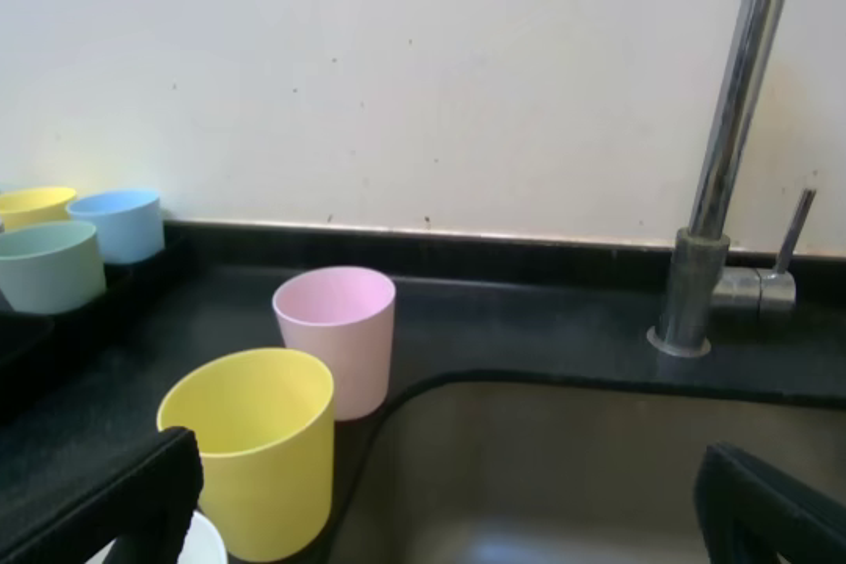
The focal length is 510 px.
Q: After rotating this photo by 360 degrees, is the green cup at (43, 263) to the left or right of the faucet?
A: left
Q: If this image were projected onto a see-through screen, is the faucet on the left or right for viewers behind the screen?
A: left
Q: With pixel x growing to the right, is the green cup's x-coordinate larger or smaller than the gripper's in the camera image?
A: smaller
